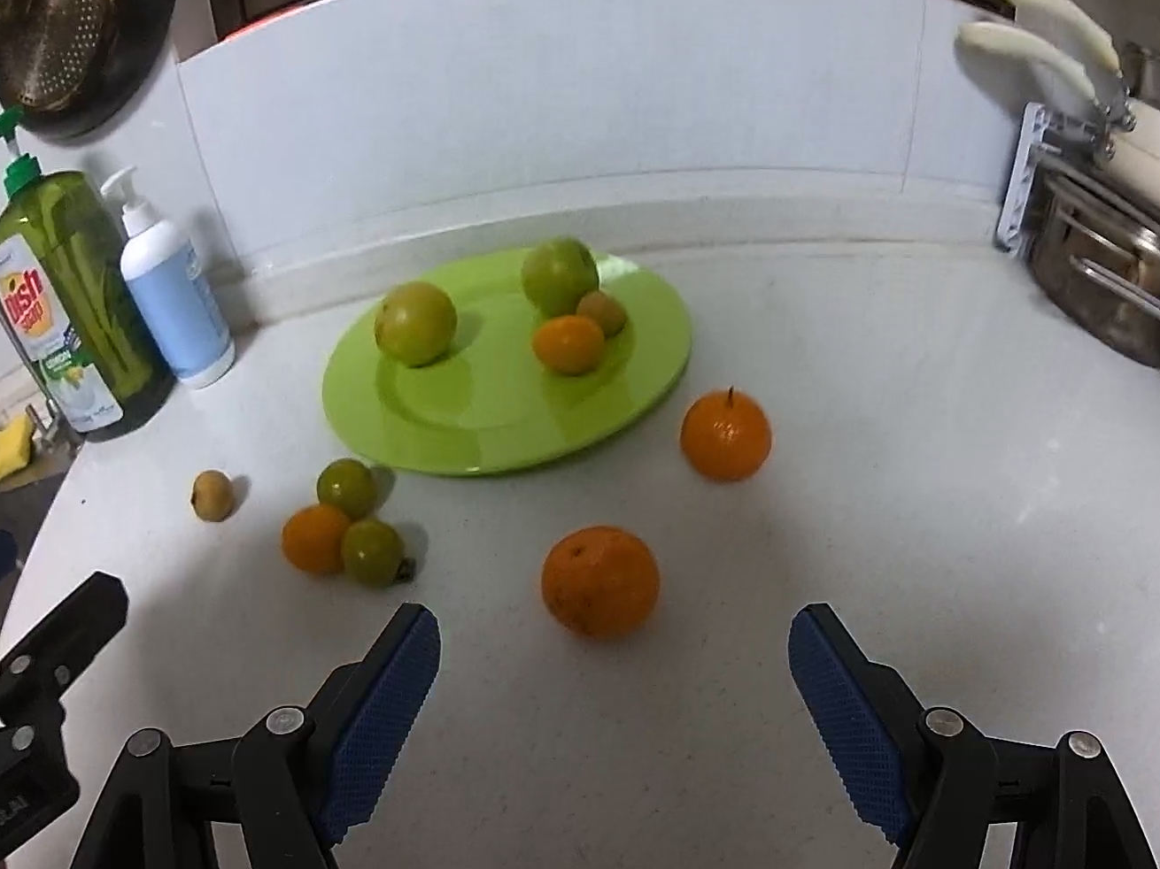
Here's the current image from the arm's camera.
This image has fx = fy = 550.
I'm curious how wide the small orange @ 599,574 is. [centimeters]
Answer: 4.1 centimetres
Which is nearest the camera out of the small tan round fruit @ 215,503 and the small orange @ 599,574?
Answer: the small orange
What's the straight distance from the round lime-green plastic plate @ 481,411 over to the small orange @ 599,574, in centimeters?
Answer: 14.1 centimetres
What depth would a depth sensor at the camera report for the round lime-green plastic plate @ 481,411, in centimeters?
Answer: 28.7 centimetres
